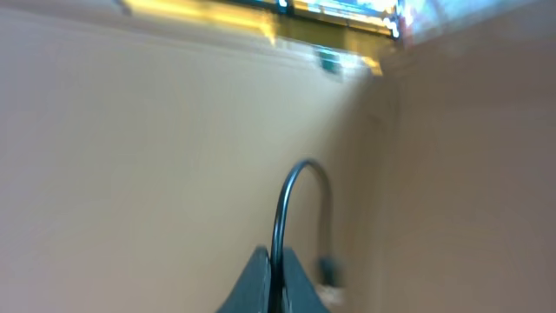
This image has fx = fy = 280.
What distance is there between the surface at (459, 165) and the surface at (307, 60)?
~313 millimetres
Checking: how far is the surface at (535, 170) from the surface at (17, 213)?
~650 millimetres
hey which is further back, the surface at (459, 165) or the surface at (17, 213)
The surface at (459, 165)
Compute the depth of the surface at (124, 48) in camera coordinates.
~391 millimetres
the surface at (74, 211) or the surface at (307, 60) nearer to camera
The surface at (74, 211)
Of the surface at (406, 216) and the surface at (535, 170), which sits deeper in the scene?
The surface at (406, 216)
